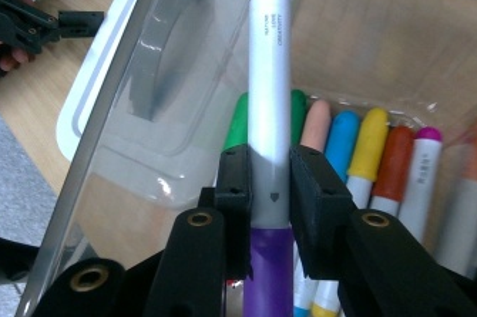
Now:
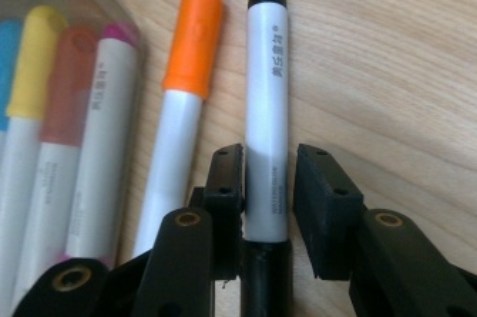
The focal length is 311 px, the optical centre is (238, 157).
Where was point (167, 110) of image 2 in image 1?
[465, 191]
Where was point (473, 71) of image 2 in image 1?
out of view
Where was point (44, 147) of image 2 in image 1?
[376, 199]
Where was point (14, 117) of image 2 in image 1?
[353, 176]
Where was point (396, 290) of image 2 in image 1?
on the gripper
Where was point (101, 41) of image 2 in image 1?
[420, 139]
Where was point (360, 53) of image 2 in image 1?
out of view
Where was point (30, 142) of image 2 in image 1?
[365, 194]
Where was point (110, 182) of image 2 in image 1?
[417, 229]
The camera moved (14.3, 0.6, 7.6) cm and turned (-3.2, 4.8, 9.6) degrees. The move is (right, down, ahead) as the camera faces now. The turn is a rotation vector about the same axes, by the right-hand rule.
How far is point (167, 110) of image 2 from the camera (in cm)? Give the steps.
Match in image 1: (465, 191)
Lens distortion: small
Without the rotation = (465, 191) rotated by (3.2, -4.8, -9.6) degrees = (428, 138)
Parallax in x = 428 − 167 = 261 px
Pixels from centre = 428 − 238 = 190 px
Depth = (focal length × move right − pixels from centre × move ahead) / parallax = (311 × 14.3 − 190 × 7.6) / 261 = (4447.3 − 1444) / 261 = 3003.3 / 261 = 11.5 cm
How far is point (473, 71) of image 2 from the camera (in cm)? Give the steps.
Match in image 1: out of view, so can't triangulate
Depth by eye ≈ 10.3 cm
